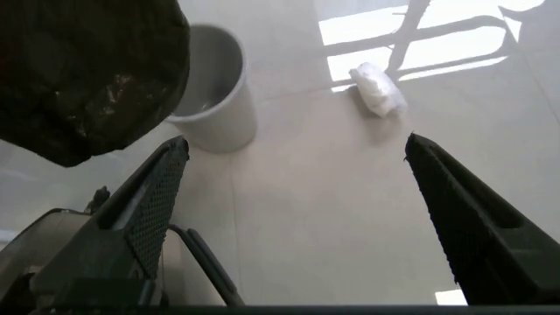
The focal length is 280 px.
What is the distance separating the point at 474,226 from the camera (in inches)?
3.75
